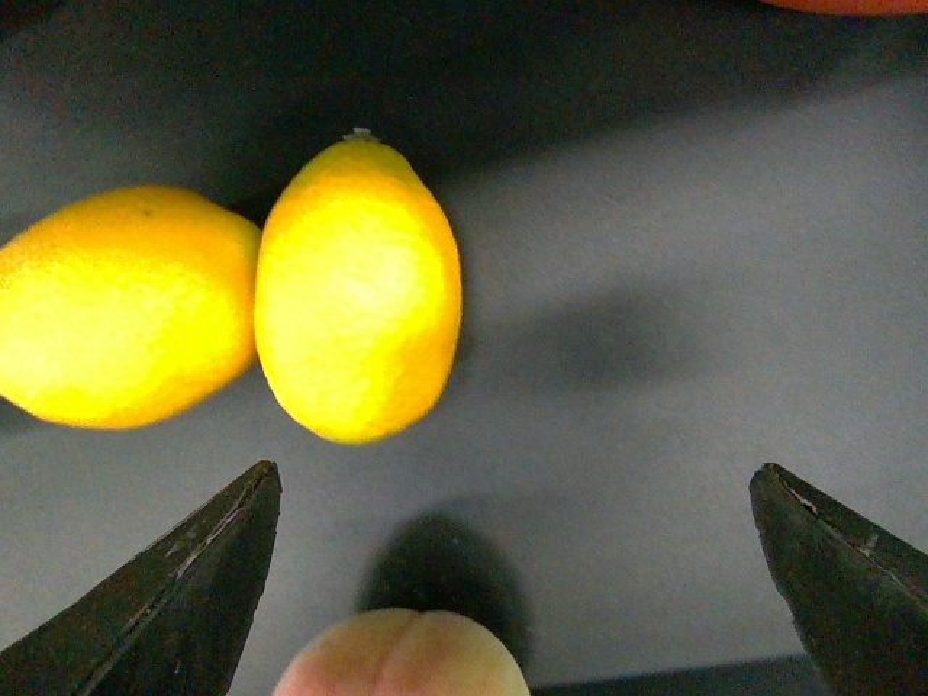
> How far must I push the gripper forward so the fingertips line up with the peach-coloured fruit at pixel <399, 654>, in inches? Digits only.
0.9
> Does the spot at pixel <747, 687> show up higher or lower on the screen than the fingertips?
lower
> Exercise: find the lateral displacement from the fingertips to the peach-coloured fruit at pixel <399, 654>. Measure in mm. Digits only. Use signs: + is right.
-26
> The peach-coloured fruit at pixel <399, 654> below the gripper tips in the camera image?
yes
